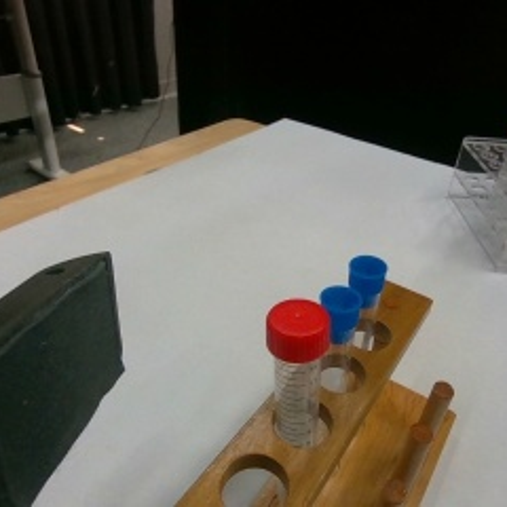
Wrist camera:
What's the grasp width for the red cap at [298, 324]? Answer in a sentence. The width across the red cap at [298, 324] works out to 2.0cm.
